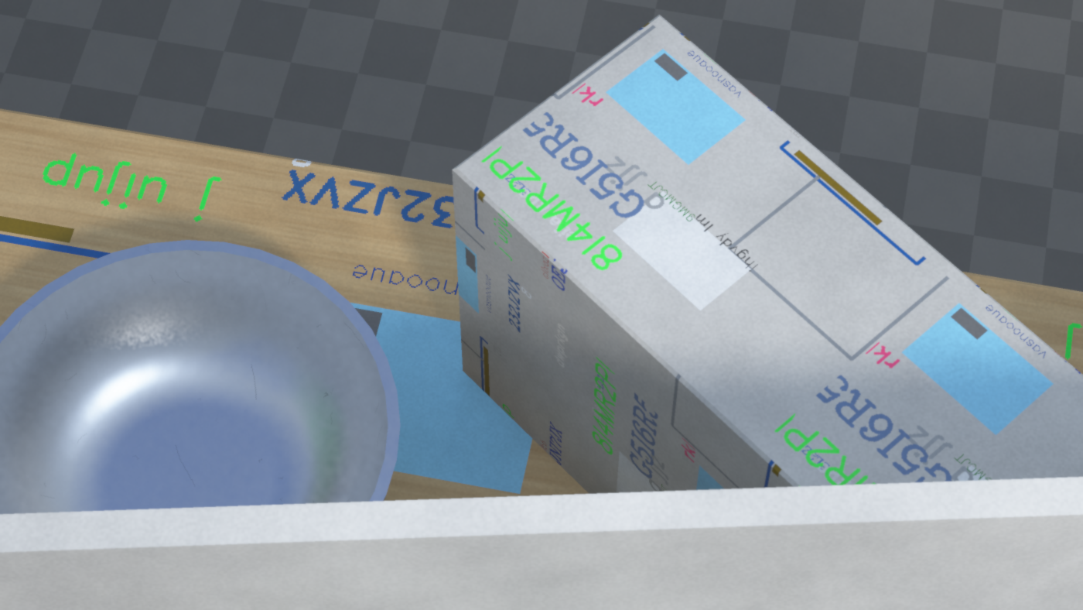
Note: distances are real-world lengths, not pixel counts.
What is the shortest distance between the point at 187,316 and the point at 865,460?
0.654 feet

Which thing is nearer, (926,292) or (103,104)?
(926,292)

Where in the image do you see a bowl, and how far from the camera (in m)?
(192, 387), 0.624 m

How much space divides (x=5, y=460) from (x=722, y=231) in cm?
19.3

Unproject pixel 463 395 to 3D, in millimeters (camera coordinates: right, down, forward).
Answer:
(-20, 24, 628)

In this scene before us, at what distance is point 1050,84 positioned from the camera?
1.690 m

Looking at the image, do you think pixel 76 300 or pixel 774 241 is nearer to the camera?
pixel 774 241

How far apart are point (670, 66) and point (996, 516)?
0.176m

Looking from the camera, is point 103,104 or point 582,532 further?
point 103,104

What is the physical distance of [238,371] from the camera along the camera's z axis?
62.5 cm

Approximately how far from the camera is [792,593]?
0.447 m

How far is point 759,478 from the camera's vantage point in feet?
1.706

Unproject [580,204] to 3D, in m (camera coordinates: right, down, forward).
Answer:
(0.009, -0.023, 0.543)

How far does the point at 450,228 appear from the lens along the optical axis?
2.146ft

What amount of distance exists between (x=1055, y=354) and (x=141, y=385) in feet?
0.782

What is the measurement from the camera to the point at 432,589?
17.30 inches

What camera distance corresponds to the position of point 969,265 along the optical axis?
5.294 ft

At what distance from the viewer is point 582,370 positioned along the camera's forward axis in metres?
0.562
